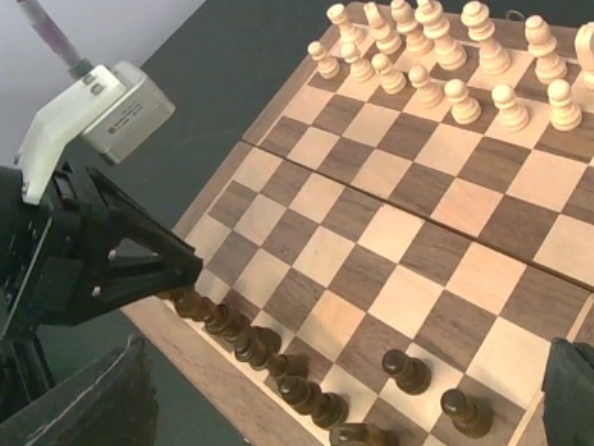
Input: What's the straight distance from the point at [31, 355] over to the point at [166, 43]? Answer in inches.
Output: Close to 14 in.
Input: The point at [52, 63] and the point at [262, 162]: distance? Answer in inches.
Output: Estimated: 15 in.
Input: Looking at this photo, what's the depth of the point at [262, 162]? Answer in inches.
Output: Its depth is about 16 in.
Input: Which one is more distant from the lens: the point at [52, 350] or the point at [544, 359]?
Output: Probably the point at [52, 350].
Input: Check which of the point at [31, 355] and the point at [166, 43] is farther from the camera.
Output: The point at [166, 43] sits farther back.
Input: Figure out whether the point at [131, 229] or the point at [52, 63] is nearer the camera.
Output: Should be the point at [131, 229].
